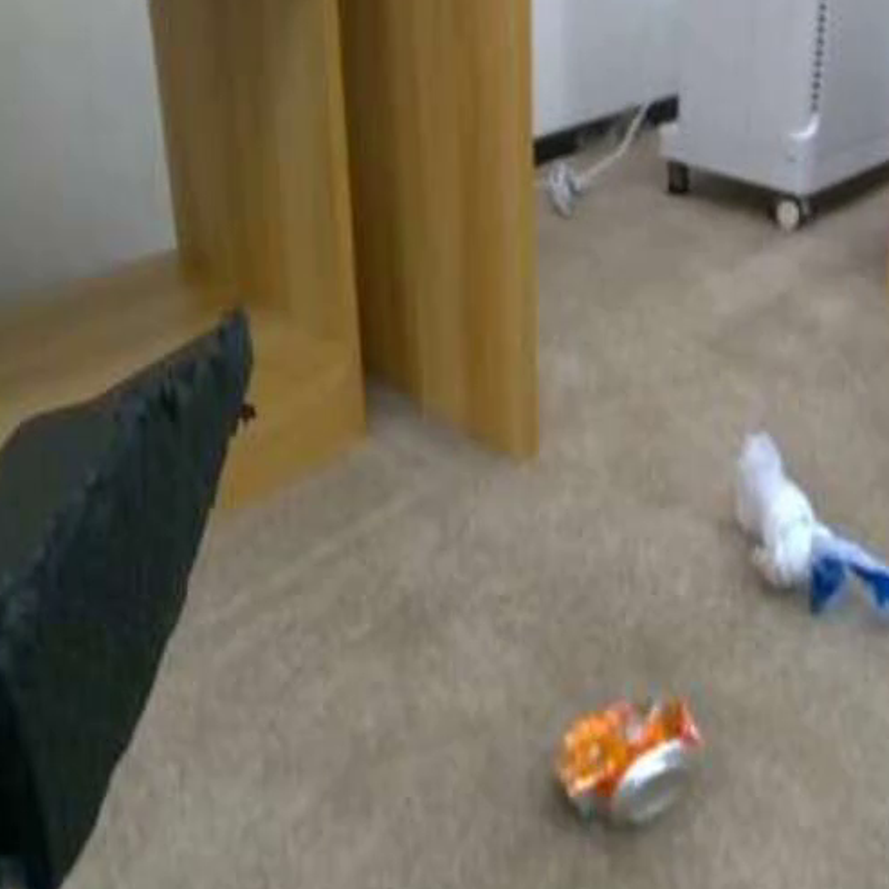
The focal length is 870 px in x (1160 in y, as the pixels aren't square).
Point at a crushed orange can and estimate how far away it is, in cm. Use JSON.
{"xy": [626, 758], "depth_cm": 55.5}
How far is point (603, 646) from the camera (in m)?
0.699
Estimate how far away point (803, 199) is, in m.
1.503
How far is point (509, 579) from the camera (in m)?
0.767
